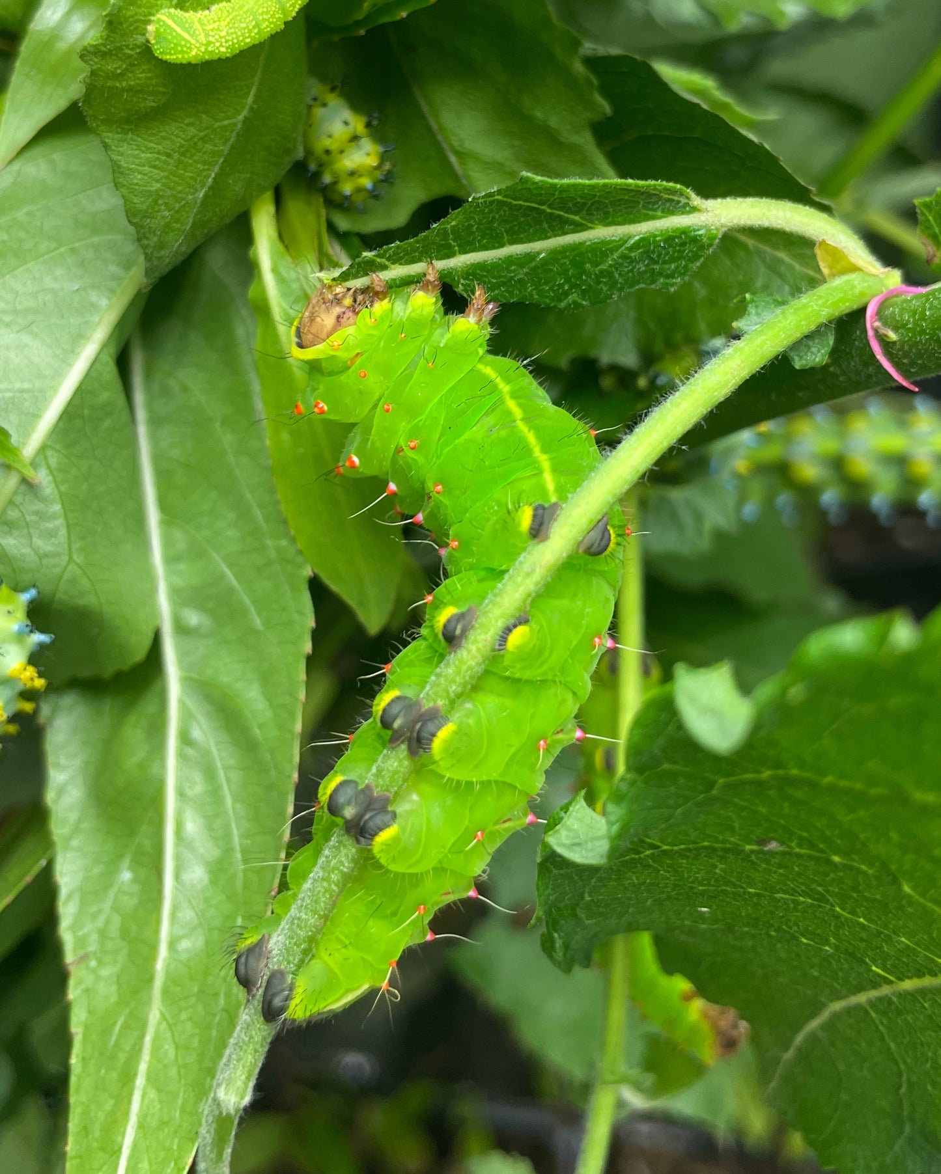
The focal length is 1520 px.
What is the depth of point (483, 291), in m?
0.146
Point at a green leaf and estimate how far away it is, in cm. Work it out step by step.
Position in the image: (317, 453)
Edges: (254, 207), (370, 629)
Span in the image = √((370 − 254)² + (629 − 207)²) = 438 px
True span ≈ 4.4 cm
Distance from the camera = focal length × true span / span in the image = 1520 × 4.4 / 438 = 15.3 cm
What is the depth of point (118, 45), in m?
0.130
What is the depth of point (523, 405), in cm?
14.1
